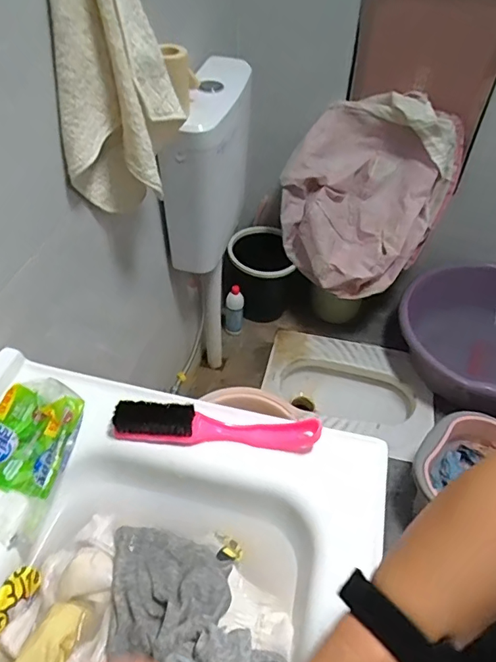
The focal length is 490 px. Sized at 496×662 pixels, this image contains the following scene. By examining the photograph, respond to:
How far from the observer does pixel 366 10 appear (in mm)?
1309

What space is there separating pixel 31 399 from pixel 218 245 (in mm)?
724

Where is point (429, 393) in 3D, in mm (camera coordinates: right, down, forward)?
(604, 210, 1620)

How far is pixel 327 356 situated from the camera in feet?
5.535

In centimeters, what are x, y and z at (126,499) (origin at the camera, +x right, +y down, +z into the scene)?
(-13.8, 19.1, 55.2)

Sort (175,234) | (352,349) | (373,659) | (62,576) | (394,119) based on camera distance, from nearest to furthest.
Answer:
(373,659), (62,576), (175,234), (394,119), (352,349)

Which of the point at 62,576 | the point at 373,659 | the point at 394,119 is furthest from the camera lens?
the point at 394,119

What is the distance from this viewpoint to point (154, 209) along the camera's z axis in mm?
1001

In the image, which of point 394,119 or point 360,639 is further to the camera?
point 394,119

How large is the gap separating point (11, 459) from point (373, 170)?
4.200ft

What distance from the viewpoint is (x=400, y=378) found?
5.340 feet

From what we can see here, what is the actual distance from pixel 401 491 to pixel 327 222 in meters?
0.796

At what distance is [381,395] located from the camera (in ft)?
5.471

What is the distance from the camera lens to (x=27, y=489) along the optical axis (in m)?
0.503

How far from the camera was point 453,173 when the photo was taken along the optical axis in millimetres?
1376

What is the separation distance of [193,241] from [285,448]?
0.680 metres

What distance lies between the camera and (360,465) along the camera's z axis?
1.690 feet

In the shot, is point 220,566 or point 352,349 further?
point 352,349

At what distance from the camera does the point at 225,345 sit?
1686 millimetres

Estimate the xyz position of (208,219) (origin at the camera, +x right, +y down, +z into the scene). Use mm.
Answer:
(-90, -253, 1102)

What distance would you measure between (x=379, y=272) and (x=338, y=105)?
514 mm

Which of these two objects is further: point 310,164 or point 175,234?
point 310,164

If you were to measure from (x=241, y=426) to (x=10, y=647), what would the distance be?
11.64 inches
